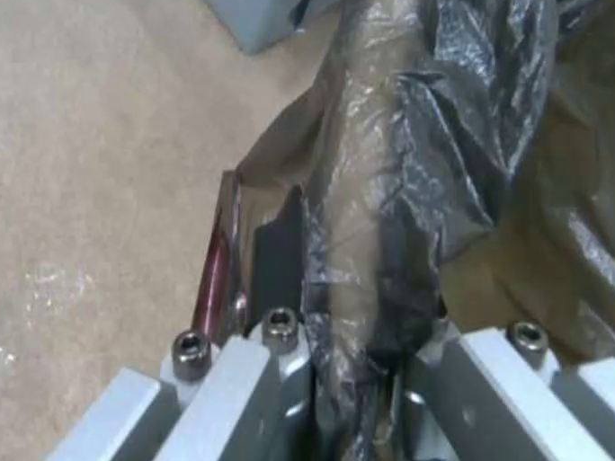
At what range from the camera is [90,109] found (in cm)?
46.9

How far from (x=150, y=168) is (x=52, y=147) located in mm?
101

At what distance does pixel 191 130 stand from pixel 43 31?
0.188m

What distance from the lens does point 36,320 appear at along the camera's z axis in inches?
14.25

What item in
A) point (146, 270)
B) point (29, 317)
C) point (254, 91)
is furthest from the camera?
point (254, 91)

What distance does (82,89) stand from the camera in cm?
47.3

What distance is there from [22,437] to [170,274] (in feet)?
0.548

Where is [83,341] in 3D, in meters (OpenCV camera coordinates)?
(-0.199, 0.074, 0.374)

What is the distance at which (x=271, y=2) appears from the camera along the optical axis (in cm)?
53.7

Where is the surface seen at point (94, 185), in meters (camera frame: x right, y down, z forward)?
(-0.222, -0.035, 0.440)

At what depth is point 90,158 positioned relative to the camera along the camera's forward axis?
44.8 cm

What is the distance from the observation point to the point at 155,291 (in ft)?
1.397

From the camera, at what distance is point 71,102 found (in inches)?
18.10

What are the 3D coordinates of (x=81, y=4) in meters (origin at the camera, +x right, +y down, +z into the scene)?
(-0.279, -0.210, 0.513)

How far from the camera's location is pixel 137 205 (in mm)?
454

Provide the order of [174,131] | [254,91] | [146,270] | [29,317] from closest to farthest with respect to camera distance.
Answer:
1. [29,317]
2. [146,270]
3. [174,131]
4. [254,91]

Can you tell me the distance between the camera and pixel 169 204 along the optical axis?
47.5 cm

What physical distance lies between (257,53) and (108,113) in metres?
0.231

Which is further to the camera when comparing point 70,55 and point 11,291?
point 70,55

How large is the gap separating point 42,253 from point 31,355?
7.3 cm

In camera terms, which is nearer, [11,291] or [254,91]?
[11,291]

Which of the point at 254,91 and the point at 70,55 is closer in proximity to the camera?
the point at 70,55

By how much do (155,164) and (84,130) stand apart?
0.261 ft
